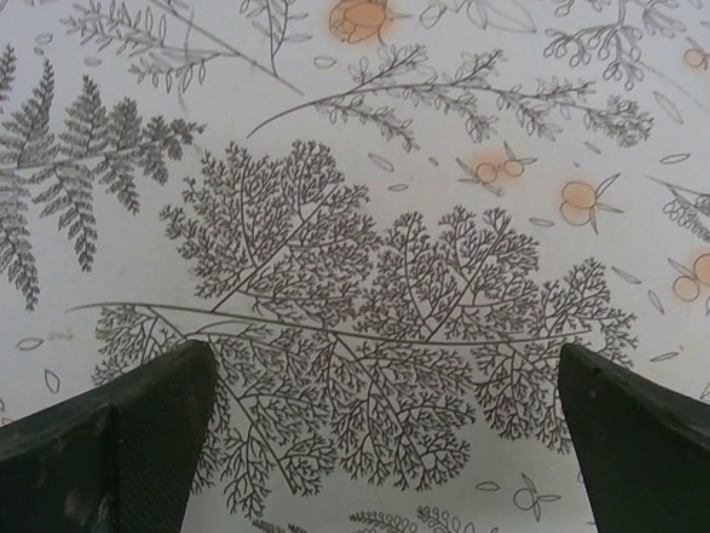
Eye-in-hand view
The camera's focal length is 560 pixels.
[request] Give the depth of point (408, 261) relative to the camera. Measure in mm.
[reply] 167 millimetres
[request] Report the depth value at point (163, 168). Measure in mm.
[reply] 171 millimetres
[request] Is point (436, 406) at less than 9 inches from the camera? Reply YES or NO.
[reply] YES
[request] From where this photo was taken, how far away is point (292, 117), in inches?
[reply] 7.0 inches
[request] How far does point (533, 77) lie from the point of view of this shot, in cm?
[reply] 18.6 centimetres
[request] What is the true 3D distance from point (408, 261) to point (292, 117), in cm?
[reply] 5.8 centimetres
